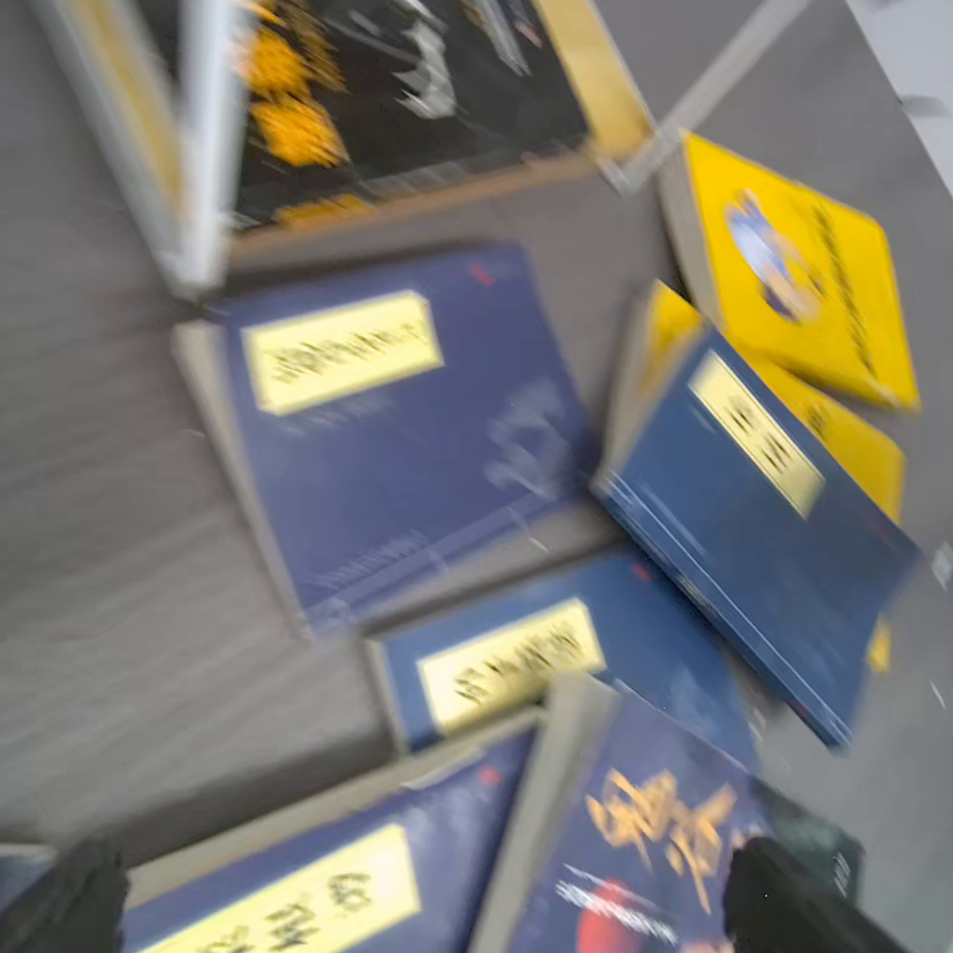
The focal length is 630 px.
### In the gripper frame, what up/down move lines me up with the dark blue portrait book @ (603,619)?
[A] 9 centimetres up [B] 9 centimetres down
[B]

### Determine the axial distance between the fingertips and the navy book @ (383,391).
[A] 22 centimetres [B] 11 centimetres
[A]

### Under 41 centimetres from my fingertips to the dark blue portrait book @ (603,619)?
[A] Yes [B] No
[A]

